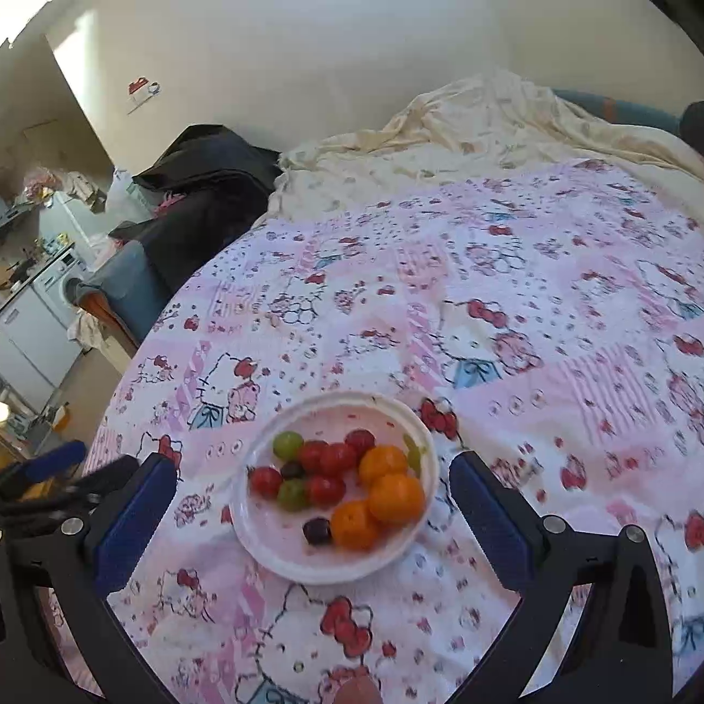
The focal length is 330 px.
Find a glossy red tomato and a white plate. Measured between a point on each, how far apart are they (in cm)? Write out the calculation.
Glossy red tomato: pixel (324, 490), depth ≈ 28.2 cm
White plate: pixel (270, 534), depth ≈ 28.2 cm
Gap across the image ≈ 6.9 cm
Depth gap = 28.2 − 28.2 = 0.0 cm
Total distance = √(gap across the image² + depth gap²) = √(6.9² + 0.0²) = 6.9 cm
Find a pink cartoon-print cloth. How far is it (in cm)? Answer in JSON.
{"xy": [565, 328], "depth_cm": 28.8}
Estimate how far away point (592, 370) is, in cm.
23.7
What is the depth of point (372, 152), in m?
1.117
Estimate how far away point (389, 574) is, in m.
0.220
